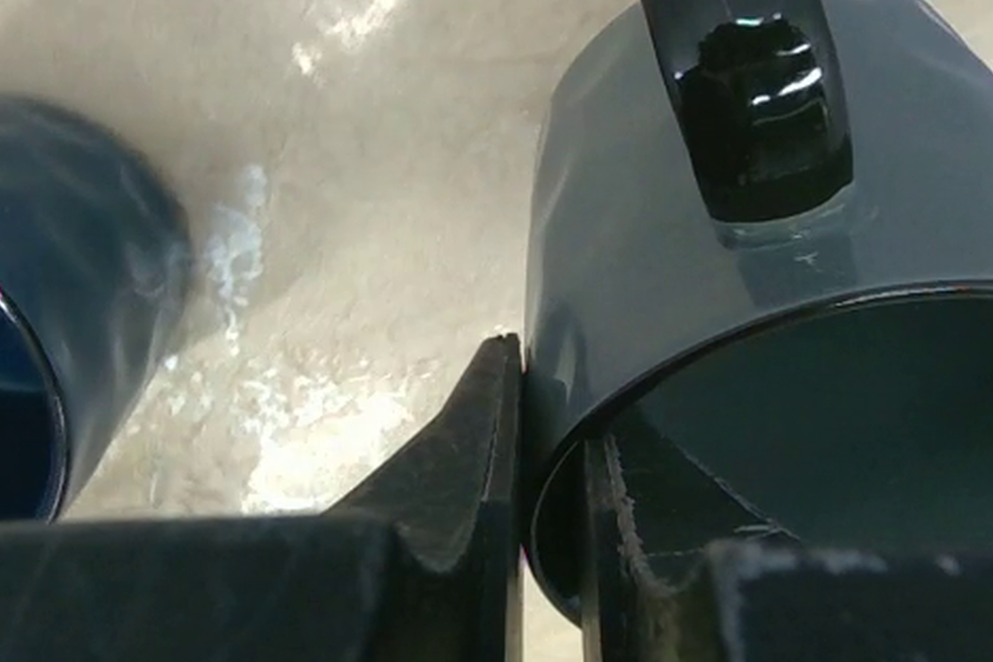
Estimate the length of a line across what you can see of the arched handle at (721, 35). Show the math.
Physical size: about 1.7 cm
Edge pixels: (656, 55), (822, 5)
Size in pixels = sqrt((822 - 656)^2 + (55 - 5)^2) = 173 px
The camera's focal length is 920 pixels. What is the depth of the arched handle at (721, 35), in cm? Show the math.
Depth = focal length * physical size / size in pixels = 920 * 1.7 / 173 = 9.0 cm
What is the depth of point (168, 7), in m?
0.22
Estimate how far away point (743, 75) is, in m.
0.09
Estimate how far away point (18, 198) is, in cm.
16.8
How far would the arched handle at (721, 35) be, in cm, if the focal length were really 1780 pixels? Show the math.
Depth = focal length * physical size / size in pixels = 1780 * 1.7 / 173 = 17.5 cm
